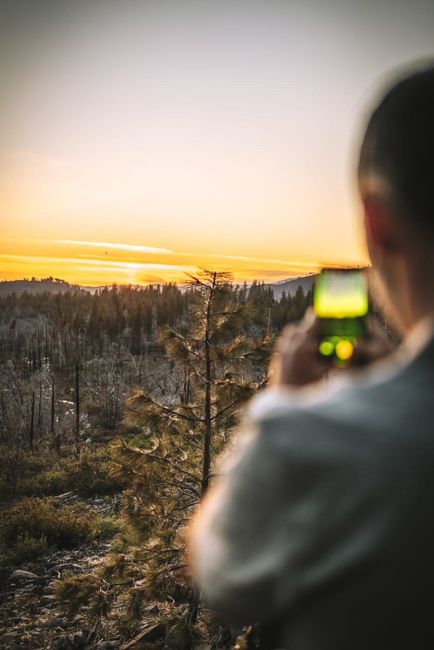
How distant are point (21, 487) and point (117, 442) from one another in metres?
19.5

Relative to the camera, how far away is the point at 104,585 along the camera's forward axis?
7.19 m

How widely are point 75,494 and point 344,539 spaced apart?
24681mm

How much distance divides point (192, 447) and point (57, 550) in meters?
11.3

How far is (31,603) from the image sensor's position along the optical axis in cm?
1231

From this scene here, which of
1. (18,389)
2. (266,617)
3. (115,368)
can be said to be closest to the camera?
(266,617)

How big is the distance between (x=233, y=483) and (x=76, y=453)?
3138 cm

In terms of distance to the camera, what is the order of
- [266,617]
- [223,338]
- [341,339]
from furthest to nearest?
[223,338]
[341,339]
[266,617]

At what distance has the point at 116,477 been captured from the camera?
7.26 metres

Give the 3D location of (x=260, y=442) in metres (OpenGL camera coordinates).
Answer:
(0.06, -0.16, -0.58)

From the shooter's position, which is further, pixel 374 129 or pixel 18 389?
pixel 18 389

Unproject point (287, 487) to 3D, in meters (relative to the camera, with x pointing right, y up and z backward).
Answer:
(0.09, -0.22, -0.55)

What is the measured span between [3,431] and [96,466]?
15.8m

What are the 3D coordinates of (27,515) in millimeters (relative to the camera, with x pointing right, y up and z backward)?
(-7788, -7822, -16792)

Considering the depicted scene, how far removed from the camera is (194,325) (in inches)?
308

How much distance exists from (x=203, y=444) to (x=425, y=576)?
790 centimetres

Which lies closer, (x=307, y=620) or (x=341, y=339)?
(x=307, y=620)

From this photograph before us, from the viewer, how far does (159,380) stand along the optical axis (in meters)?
53.3

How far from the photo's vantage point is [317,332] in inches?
31.3

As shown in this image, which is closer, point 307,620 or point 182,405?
point 307,620

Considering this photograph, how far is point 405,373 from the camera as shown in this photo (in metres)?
0.55

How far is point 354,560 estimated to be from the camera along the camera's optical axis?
20.4 inches

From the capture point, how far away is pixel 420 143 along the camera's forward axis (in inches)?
25.7
